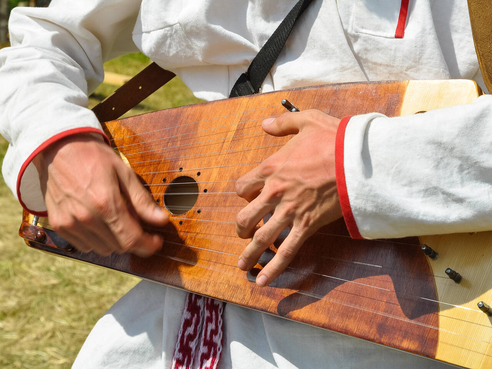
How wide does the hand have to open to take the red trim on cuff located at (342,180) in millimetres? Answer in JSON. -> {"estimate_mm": 8}
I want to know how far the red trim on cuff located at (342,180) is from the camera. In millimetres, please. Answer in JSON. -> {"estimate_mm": 689}
